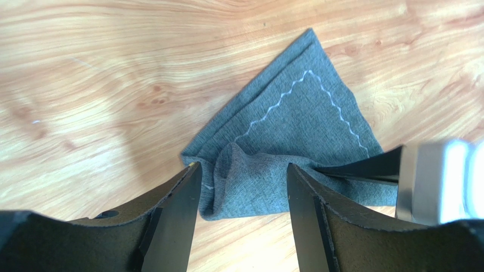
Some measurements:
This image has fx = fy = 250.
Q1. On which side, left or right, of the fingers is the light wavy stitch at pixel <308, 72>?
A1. Right, as far as I can tell.

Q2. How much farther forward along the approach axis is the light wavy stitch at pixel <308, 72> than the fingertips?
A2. Approximately 14.3 centimetres.

